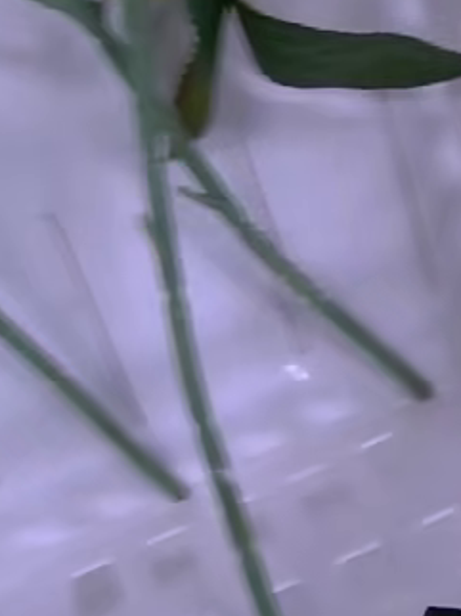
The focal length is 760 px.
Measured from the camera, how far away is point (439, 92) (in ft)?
0.747

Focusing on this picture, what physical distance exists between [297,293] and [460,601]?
9.5cm

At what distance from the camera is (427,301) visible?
252mm

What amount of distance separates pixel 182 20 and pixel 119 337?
0.312 feet

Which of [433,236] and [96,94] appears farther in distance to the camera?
[433,236]

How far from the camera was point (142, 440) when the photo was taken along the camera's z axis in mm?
240

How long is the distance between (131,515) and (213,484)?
2.8cm

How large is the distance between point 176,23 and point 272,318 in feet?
0.307

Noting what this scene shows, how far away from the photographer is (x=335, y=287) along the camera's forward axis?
242mm

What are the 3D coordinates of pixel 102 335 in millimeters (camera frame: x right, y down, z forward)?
(-39, 8, 227)

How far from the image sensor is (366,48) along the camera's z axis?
21.2cm

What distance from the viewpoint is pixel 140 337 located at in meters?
0.230

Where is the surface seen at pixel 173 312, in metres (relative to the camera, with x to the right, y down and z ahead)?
(-0.018, 0.001, 0.229)

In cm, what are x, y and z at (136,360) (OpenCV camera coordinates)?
(-2.9, 1.6, 23.1)

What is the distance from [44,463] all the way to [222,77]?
12.9cm

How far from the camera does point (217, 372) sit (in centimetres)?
23.9

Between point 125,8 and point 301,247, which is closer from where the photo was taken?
point 125,8

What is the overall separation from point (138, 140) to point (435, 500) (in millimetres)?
136

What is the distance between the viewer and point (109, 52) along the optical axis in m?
0.202

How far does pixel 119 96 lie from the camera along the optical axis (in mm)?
209
